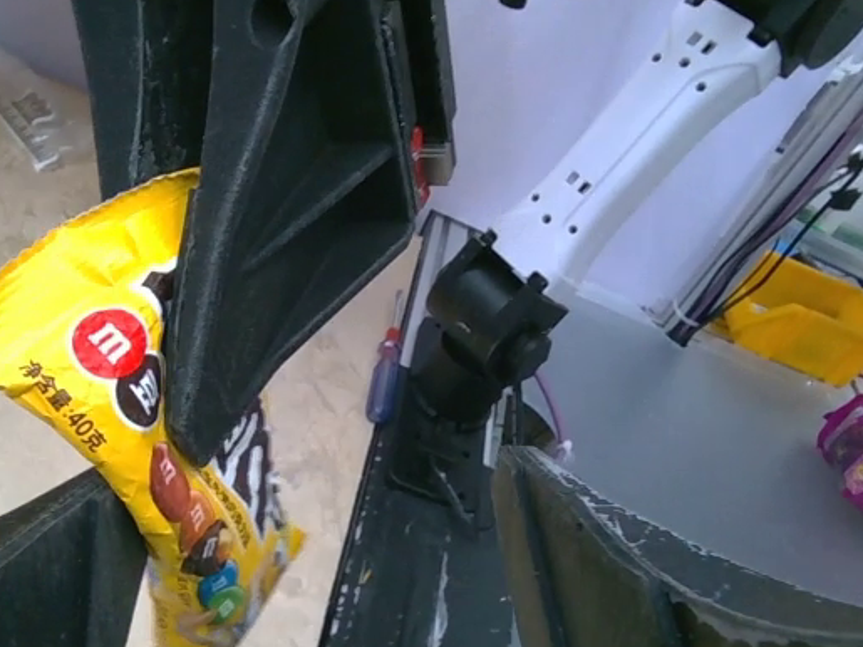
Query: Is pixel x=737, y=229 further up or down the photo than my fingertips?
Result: Pixel x=737, y=229 is further up in the photo.
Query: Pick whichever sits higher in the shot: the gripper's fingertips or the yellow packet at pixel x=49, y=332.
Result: In the shot, the yellow packet at pixel x=49, y=332 appears higher than the gripper's fingertips.
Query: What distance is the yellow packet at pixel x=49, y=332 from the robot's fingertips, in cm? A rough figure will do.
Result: About 6 centimeters straight-line.
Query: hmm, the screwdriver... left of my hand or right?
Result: The screwdriver? right.
